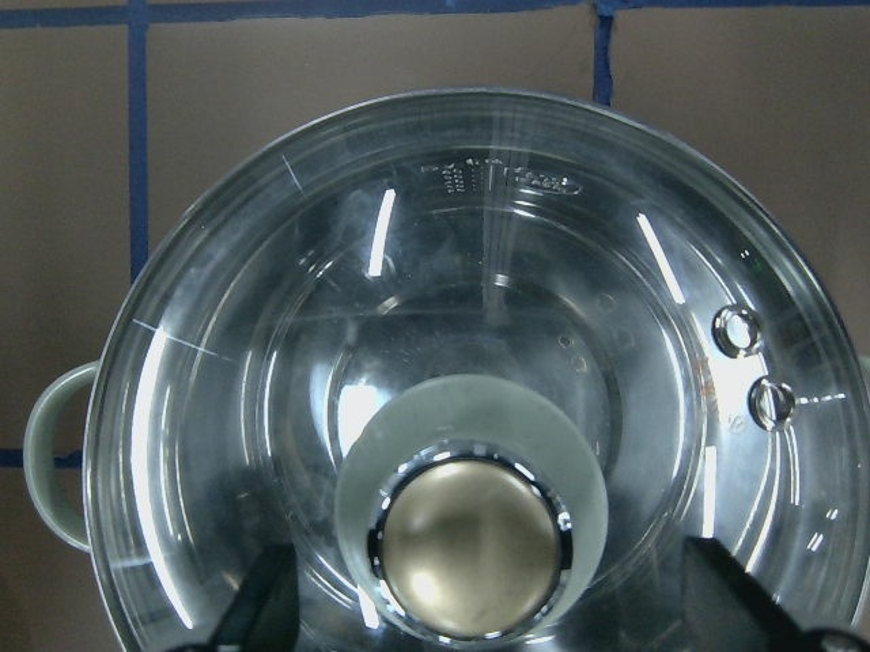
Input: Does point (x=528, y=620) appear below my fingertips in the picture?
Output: Yes
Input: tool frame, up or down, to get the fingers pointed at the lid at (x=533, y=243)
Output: Up
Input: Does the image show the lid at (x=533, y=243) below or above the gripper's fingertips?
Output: Above
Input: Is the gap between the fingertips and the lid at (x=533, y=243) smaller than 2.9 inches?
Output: No
